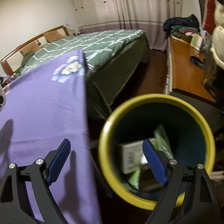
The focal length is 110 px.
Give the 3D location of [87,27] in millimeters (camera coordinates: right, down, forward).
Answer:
(-693, -2533, 2356)

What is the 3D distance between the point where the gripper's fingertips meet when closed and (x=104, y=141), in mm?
50

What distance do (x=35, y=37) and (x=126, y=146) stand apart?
9.060ft

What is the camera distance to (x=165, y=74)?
1536 mm

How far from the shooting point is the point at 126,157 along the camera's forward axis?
226 mm

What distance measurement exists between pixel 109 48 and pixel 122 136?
2.669 ft

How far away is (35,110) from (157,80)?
5.317ft

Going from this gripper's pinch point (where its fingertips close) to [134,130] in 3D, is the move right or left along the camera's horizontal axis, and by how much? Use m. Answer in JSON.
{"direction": "right", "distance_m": 0.065}

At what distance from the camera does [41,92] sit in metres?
0.228

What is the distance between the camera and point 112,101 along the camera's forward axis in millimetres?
877

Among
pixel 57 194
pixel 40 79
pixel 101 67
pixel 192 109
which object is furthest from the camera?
pixel 101 67

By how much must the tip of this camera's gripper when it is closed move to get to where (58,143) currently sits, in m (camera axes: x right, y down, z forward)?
(-0.068, 0.007, 0.001)

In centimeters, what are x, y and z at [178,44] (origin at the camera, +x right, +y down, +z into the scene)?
(82.4, -82.3, 90.5)

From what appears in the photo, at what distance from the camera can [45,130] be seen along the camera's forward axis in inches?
5.87

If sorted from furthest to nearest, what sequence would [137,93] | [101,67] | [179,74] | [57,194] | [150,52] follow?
[150,52] → [137,93] → [101,67] → [179,74] → [57,194]

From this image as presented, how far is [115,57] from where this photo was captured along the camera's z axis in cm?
79.8

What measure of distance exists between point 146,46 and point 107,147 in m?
1.957

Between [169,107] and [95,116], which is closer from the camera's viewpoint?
[169,107]

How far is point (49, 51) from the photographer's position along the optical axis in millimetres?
1502

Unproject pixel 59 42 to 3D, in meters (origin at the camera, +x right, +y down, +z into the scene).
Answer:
(-1.102, -1.503, 1.711)

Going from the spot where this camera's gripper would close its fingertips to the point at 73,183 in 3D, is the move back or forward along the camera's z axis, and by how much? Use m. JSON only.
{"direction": "back", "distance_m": 0.036}

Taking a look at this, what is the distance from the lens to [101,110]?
71.8cm

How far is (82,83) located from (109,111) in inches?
21.11

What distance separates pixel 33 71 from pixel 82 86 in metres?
0.307

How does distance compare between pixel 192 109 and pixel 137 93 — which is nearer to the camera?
pixel 192 109

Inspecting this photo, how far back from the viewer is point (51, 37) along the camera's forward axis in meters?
1.727
